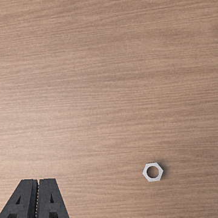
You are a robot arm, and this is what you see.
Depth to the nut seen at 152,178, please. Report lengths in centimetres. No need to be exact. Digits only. 23
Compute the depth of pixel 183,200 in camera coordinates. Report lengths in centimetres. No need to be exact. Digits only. 24
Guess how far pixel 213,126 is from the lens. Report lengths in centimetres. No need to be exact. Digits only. 24
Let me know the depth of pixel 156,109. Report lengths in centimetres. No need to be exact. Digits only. 24
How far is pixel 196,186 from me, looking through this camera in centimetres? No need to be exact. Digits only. 24
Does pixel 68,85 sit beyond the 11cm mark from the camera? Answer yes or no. yes
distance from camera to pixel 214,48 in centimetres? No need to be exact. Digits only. 24
